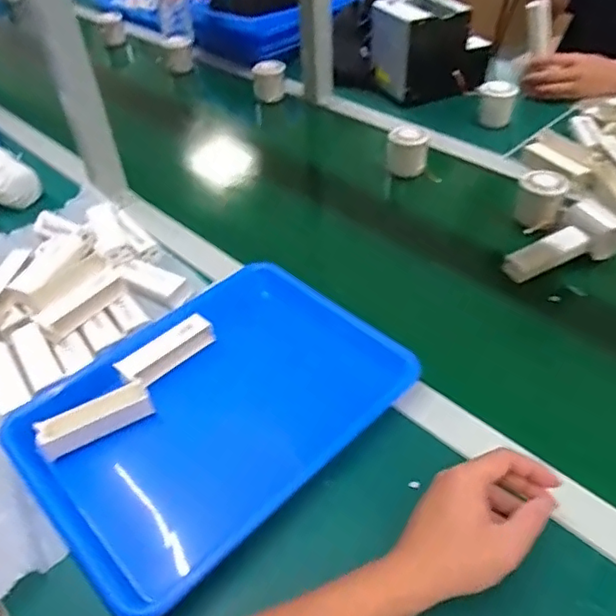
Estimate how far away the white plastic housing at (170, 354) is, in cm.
60.7
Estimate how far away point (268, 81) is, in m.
1.042
